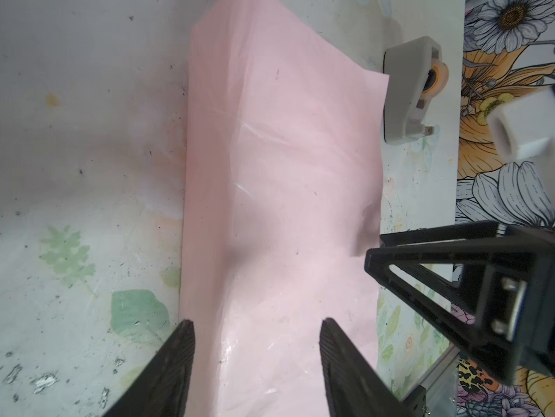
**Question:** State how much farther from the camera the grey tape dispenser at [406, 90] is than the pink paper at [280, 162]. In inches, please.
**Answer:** 7.6 inches

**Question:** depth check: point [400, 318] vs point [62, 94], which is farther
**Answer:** point [400, 318]

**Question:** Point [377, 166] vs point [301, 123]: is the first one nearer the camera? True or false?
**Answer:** false

